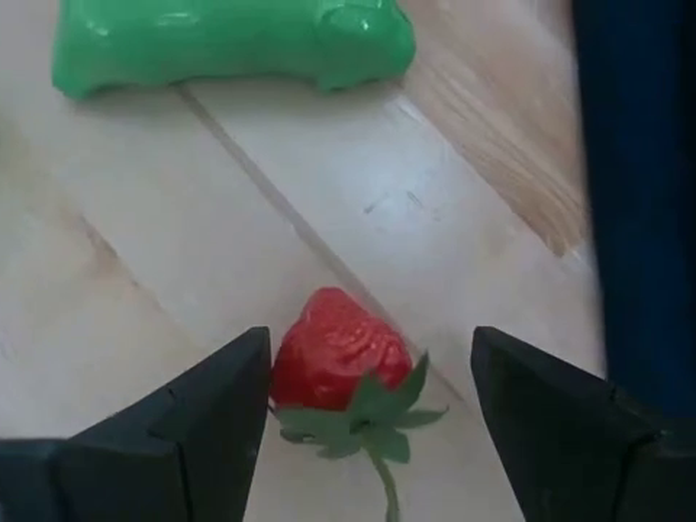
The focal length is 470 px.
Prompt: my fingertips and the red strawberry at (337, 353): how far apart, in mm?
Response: roughly 11 mm

